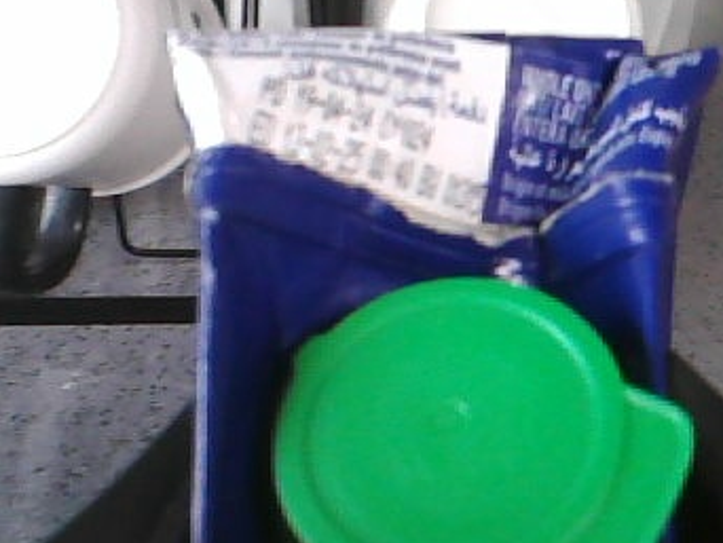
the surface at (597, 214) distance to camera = 9 centimetres
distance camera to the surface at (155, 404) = 39 centimetres
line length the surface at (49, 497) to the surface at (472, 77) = 30 centimetres
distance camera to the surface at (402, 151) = 10 centimetres
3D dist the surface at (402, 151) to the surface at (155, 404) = 31 centimetres
